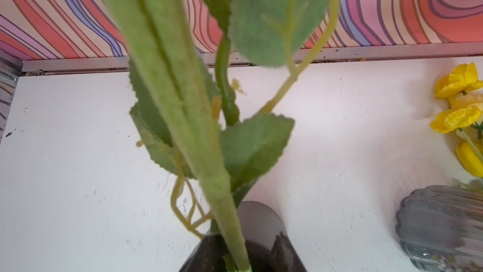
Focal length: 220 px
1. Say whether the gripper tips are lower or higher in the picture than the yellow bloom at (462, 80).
Lower.
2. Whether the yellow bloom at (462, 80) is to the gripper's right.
Yes
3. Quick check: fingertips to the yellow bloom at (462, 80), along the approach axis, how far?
About 23.9 centimetres.
